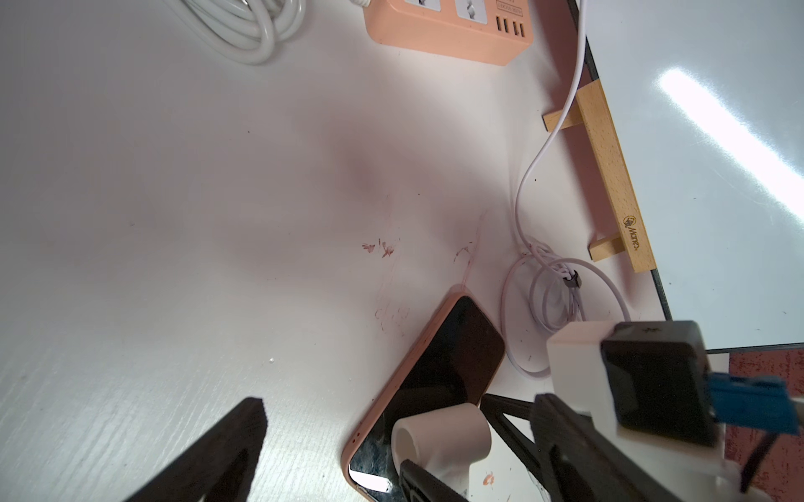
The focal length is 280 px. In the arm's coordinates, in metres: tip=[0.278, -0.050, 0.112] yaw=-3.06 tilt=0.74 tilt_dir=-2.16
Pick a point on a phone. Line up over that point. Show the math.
Phone: pixel (448, 368)
Spot straight below the gripper: (319, 343)
Gap right in the image ≈ 0.099 m
Gap up in the image ≈ -0.026 m
Image right, in the arm's axes = (cos(yaw), sin(yaw)) = (cos(-3.06), sin(-3.06)) = (-0.997, -0.082)
Image up, in the arm's axes = (-sin(yaw), cos(yaw)) = (0.082, -0.997)
Move = gap right × image right + gap up × image up = 0.099 × (-0.997, -0.082) + (-0.026) × (0.082, -0.997) = (-0.101, 0.018) m
Goal = tip + move = (0.278, -0.050) + (-0.101, 0.018) = (0.177, -0.032) m
Distance to move = √((-0.101)² + 0.018²) = 0.103 m
Lined up to begin with (within 0.02 m)? 0.103 ≥ 0.02, so no
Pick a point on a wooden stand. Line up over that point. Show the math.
Wooden stand: pixel (590, 112)
Spot straight below the gripper: (319, 343)
Gap right in the image ≈ 0.241 m
Gap up in the image ≈ 0.189 m
Image right, in the arm's axes = (cos(yaw), sin(yaw)) = (cos(-3.06), sin(-3.06)) = (-0.997, -0.082)
Image up, in the arm's axes = (-sin(yaw), cos(yaw)) = (0.082, -0.997)
Move = gap right × image right + gap up × image up = 0.241 × (-0.997, -0.082) + 0.189 × (0.082, -0.997) = (-0.225, -0.208) m
Goal = tip + move = (0.278, -0.050) + (-0.225, -0.208) = (0.053, -0.258) m
Distance to move = √((-0.225)² + (-0.208)²) = 0.306 m
Lined up to begin with (within 0.02 m)? 0.306 ≥ 0.02, so no
